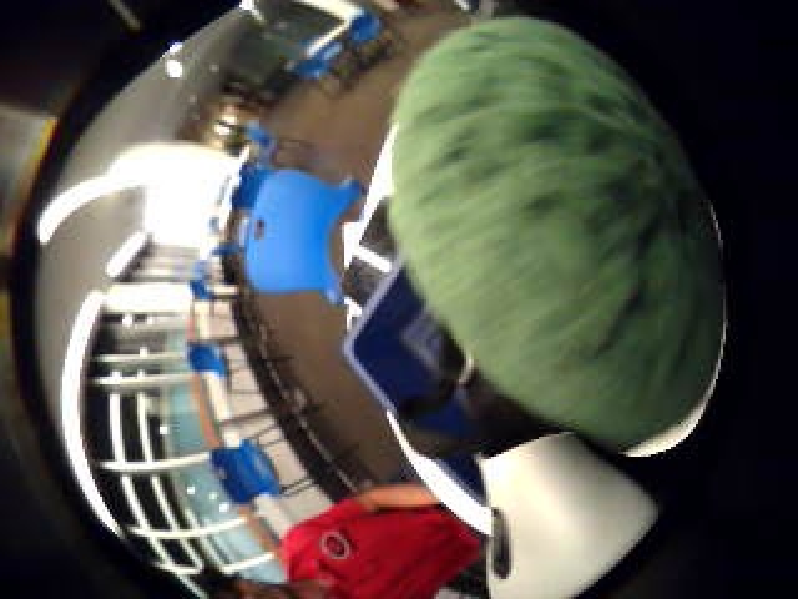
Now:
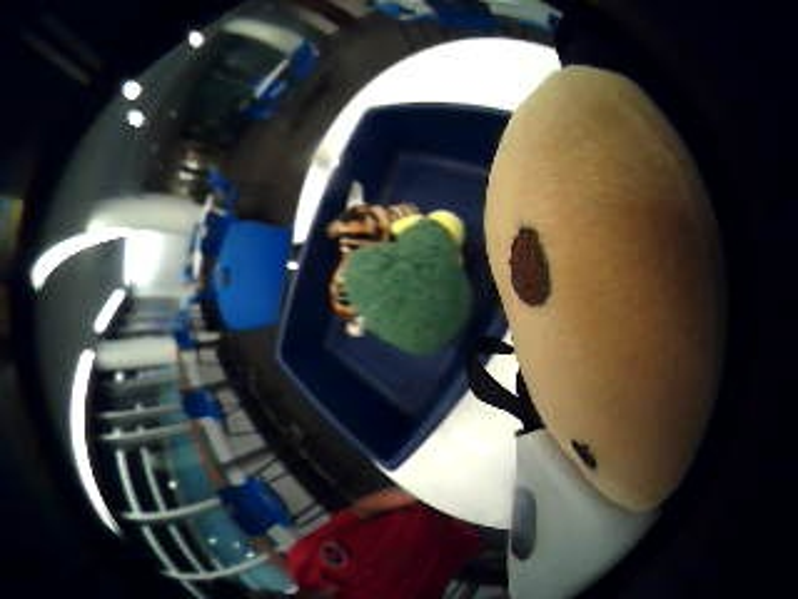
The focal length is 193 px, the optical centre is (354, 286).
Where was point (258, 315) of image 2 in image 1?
[290, 279]
